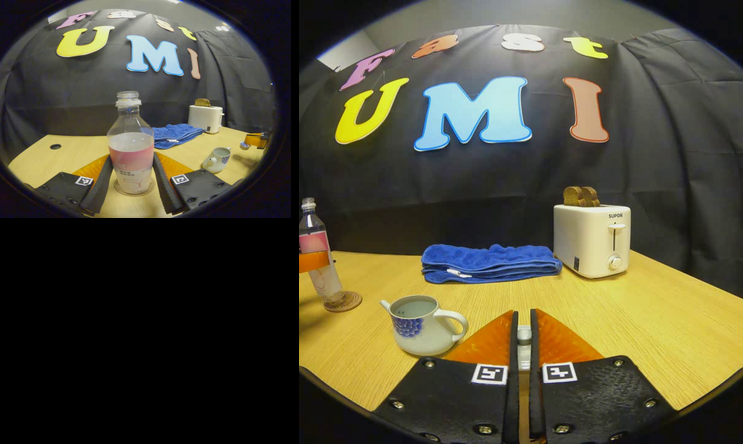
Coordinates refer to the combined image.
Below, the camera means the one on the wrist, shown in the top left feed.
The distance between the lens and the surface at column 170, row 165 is 9.5 centimetres.
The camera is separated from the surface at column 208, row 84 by 76.6 centimetres.
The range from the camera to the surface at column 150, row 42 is 51.5 centimetres.
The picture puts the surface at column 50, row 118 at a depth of 33.1 centimetres.
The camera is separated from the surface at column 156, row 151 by 34.0 centimetres.
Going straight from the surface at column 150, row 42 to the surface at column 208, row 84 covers 66.7 centimetres.
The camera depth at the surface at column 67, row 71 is 34.9 centimetres.
